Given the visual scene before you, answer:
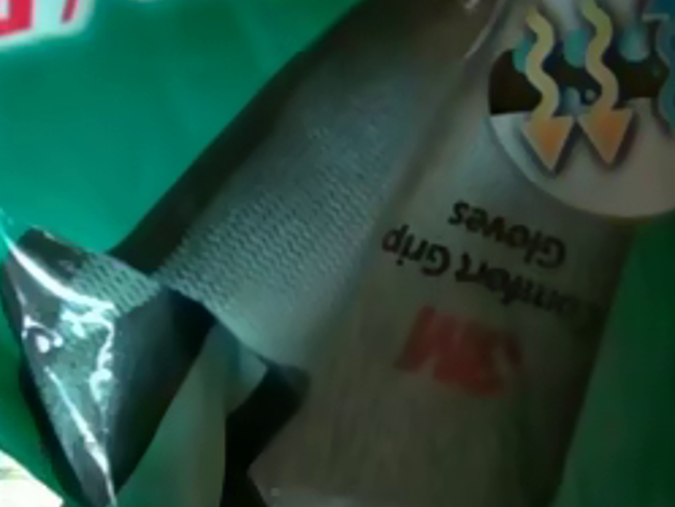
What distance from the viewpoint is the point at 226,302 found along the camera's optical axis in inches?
2.95

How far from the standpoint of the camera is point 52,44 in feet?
0.22

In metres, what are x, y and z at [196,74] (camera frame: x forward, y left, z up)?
(0.070, 0.012, 0.015)

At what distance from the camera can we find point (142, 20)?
6.8 cm

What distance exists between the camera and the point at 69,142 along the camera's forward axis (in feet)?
0.23

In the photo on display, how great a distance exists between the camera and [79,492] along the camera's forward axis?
73mm

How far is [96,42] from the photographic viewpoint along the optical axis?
0.221 feet

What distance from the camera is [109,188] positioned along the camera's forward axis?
7.0 cm

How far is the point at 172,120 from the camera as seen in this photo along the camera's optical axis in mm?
70

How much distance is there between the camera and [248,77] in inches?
2.83
